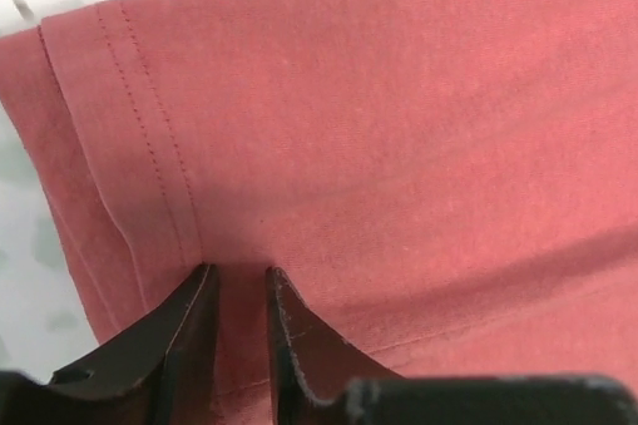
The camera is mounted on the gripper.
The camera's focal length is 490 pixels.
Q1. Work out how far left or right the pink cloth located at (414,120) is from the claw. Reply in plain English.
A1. Compared with the fingertips, the pink cloth located at (414,120) sits off to the side by 5 centimeters right.

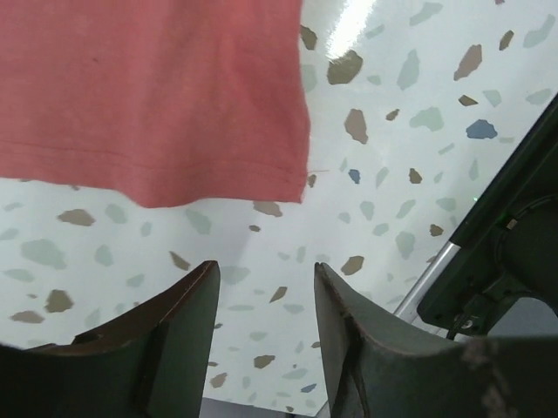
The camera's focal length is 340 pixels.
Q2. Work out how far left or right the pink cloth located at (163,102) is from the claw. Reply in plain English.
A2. Compared with the fingertips, the pink cloth located at (163,102) sits off to the side by 6 centimeters left.

